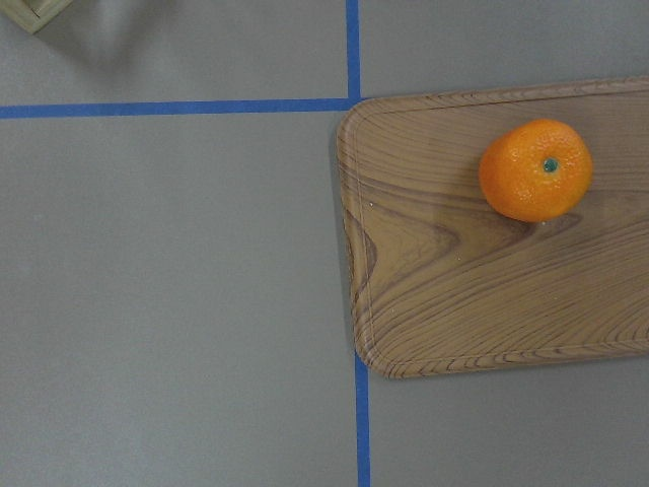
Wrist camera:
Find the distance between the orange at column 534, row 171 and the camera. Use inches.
12.2in
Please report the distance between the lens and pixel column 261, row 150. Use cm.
37.2cm
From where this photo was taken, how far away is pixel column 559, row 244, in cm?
36.1cm
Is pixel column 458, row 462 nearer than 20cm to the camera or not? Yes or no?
no
